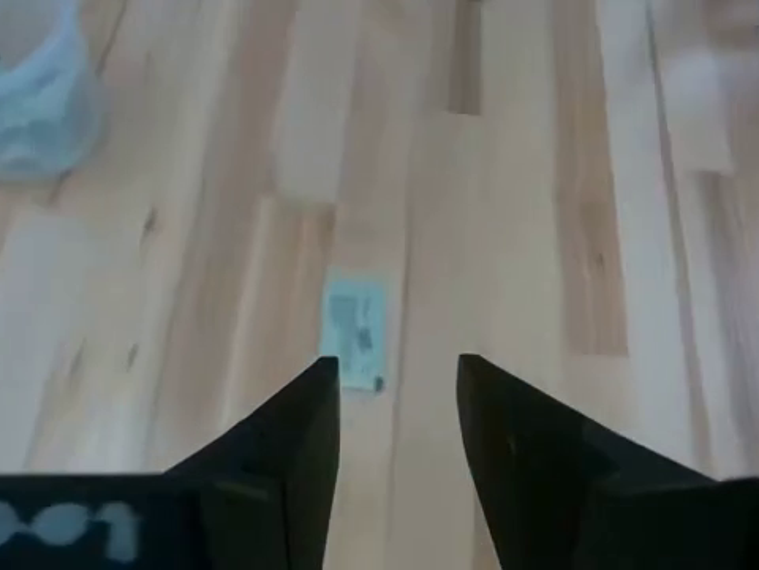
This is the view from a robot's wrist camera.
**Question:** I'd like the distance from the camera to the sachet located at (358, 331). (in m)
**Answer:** approximately 0.28 m

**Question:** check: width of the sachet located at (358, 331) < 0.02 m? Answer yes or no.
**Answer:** no

